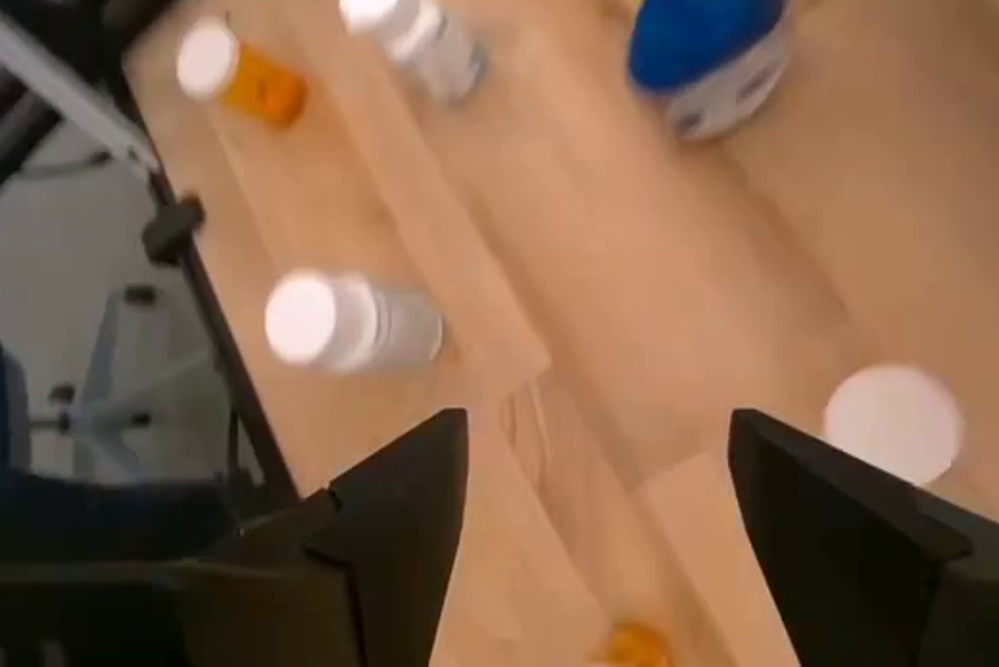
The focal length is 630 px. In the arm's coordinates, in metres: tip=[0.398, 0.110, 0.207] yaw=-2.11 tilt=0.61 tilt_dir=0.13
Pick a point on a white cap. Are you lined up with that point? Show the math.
White cap: at (892, 418)
Spot straight below the gripper: (742, 407)
Error right in the image ≈ 0.058 m
Error up in the image ≈ -0.002 m
Image right, in the arm's axes = (cos(yaw), sin(yaw)) = (cos(-2.11), sin(-2.11)) = (-0.513, -0.858)
Image up, in the arm's axes = (-sin(yaw), cos(yaw)) = (0.858, -0.513)
Move = error right × image right + error up × image up = 0.058 × (-0.513, -0.858) + (-0.002) × (0.858, -0.513) = (-0.031, -0.049) m
New position = tip + move = (0.398, 0.110) + (-0.031, -0.049) = (0.367, 0.061) m
Length of the move = √((-0.031)² + (-0.049)²) = 0.058 m
Lined up (within 0.02 m)? 0.058 ≥ 0.02, so no
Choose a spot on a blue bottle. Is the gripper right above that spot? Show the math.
Blue bottle: at (706, 43)
Spot straight below the gripper: (742, 407)
Error right in the image ≈ -0.001 m
Error up in the image ≈ 0.143 m
Image right, in the arm's axes = (cos(yaw), sin(yaw)) = (cos(-2.11), sin(-2.11)) = (-0.513, -0.858)
Image up, in the arm's axes = (-sin(yaw), cos(yaw)) = (0.858, -0.513)
Move = error right × image right + error up × image up = -0.001 × (-0.513, -0.858) + 0.143 × (0.858, -0.513) = (0.123, -0.073) m
New position = tip + move = (0.398, 0.110) + (0.123, -0.073) = (0.521, 0.037) m
Length of the move = √(0.123² + (-0.073)²) = 0.143 m
Lined up (within 0.02 m)? 0.143 ≥ 0.02, so no
